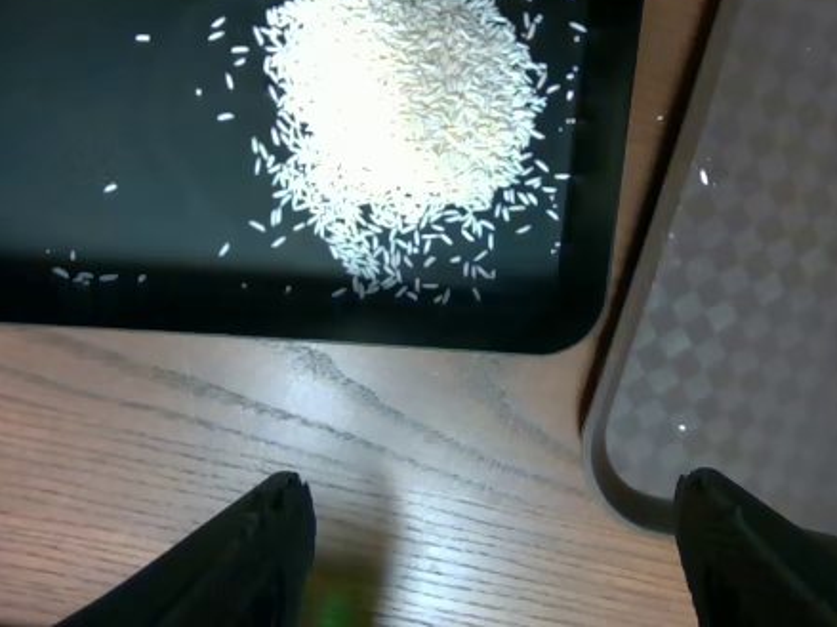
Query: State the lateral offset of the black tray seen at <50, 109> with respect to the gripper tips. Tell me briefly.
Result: Around 0.169 metres left.
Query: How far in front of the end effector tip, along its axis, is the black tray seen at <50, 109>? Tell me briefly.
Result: About 0.172 metres along the axis.
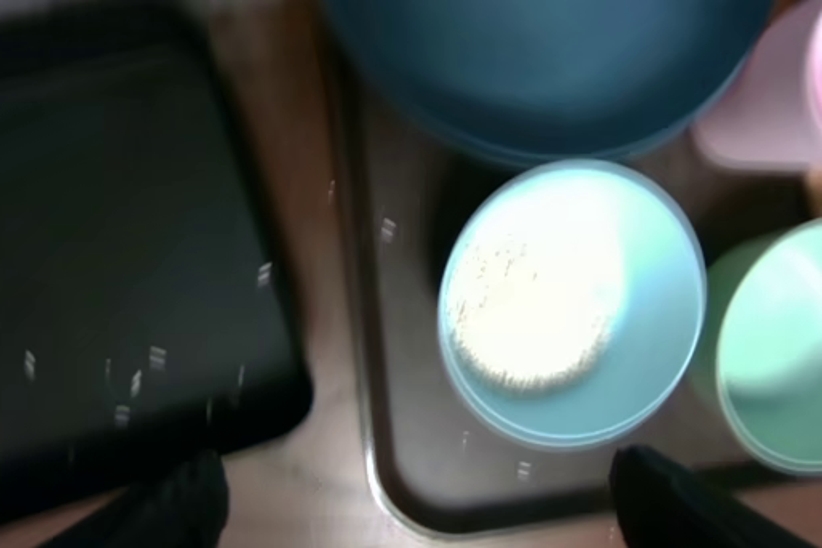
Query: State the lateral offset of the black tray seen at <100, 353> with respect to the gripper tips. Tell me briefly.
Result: Around 0.147 metres left.
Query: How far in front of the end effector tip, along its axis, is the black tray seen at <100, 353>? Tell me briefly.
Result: About 0.132 metres along the axis.
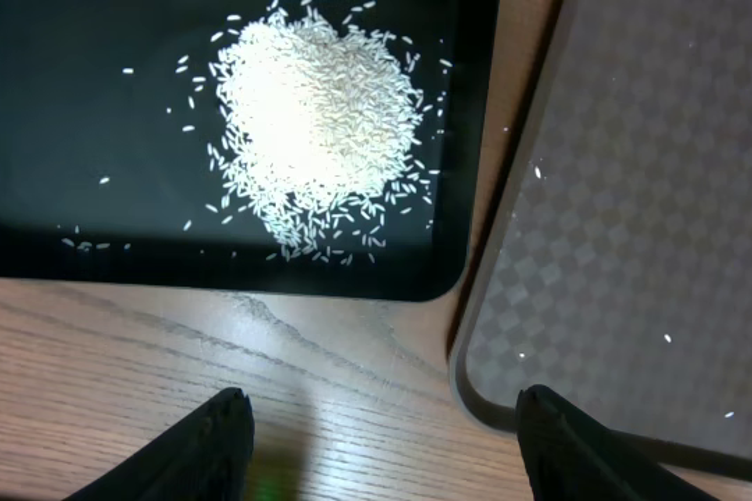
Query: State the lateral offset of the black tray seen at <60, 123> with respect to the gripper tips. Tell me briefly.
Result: Around 0.169 metres left.
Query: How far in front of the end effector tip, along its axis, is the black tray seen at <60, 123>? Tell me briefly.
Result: About 0.172 metres along the axis.
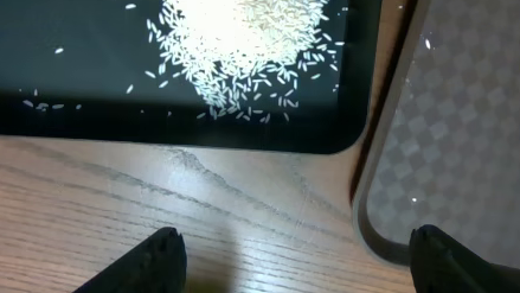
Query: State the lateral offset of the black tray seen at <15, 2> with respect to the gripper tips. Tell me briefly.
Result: Around 0.173 metres left.
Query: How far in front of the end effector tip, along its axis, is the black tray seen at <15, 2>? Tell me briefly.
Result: About 0.171 metres along the axis.
